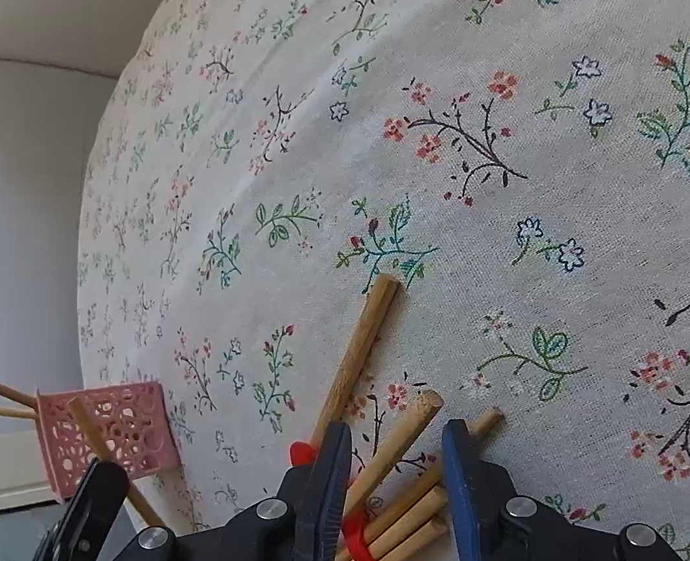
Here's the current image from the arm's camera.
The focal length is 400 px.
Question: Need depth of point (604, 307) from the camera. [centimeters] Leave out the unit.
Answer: 9.7

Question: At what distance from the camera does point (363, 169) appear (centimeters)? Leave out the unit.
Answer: 15.7

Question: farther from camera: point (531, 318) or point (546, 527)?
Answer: point (531, 318)

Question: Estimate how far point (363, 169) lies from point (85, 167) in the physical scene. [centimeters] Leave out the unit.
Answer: 78.0

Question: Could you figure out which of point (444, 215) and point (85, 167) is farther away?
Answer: point (85, 167)

